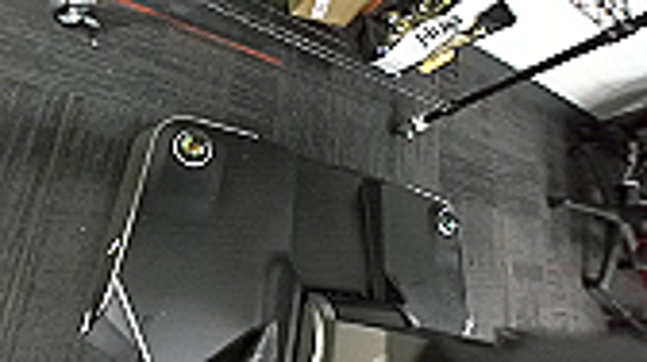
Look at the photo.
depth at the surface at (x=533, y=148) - 1.529 meters.
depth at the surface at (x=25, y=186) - 0.611 meters.
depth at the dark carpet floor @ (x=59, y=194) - 0.635 meters.
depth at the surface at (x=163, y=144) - 0.475 meters.
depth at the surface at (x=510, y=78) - 0.823 meters.
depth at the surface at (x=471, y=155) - 1.294 meters.
